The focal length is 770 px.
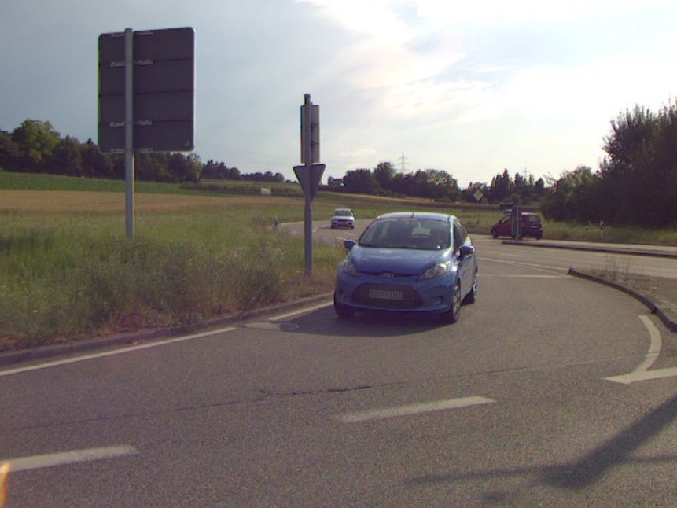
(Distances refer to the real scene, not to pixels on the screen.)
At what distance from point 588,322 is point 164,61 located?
10026 mm

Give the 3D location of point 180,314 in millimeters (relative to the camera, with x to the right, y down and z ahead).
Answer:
(-1953, 721, 9475)

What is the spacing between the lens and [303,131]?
15007 millimetres

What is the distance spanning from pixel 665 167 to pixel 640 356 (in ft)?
161

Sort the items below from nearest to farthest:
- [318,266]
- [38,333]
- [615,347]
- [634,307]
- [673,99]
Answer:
[38,333] → [615,347] → [634,307] → [318,266] → [673,99]

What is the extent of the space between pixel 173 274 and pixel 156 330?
177 centimetres

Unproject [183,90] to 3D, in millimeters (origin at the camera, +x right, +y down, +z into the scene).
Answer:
(-3268, -3296, 15903)

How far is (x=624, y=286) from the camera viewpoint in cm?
1497

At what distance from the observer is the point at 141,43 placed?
1605 centimetres

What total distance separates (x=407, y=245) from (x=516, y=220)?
3620cm

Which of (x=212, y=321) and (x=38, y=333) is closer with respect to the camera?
(x=38, y=333)

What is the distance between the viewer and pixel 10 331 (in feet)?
25.9

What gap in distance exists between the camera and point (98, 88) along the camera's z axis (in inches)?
642

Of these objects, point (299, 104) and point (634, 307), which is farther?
point (299, 104)

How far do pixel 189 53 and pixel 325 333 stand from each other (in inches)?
357

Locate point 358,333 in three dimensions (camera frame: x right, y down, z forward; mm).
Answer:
(212, 889, 9234)

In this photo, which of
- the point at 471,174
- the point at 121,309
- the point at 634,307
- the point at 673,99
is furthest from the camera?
the point at 471,174

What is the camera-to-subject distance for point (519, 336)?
9296mm

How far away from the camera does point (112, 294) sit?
9.03m

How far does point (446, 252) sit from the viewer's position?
11.0m

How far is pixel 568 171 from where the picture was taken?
74.8m

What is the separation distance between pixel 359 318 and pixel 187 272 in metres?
2.44

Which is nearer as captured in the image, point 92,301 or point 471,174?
point 92,301
